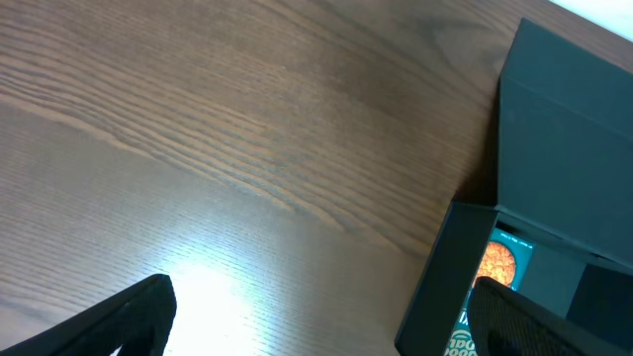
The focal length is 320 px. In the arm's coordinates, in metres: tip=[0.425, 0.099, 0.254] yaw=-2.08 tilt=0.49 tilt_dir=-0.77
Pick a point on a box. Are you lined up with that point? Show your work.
Box: at (561, 207)
Spot straight below the gripper: (284, 212)
Gap right in the picture ≈ 0.276 m
Gap up in the picture ≈ 0.011 m
Picture right, in the arm's axes = (cos(yaw), sin(yaw)) = (cos(-2.08), sin(-2.08)) = (-0.487, -0.873)
Picture up, in the arm's axes = (-sin(yaw), cos(yaw)) = (0.873, -0.487)
Move = gap right × picture right + gap up × picture up = 0.276 × (-0.487, -0.873) + 0.011 × (0.873, -0.487) = (-0.125, -0.246) m
Target = tip + move = (0.425, 0.099) + (-0.125, -0.246) = (0.300, -0.147) m
Distance to move = √((-0.125)² + (-0.246)²) = 0.276 m
Lined up (within 0.02 m)? 0.276 ≥ 0.02, so no
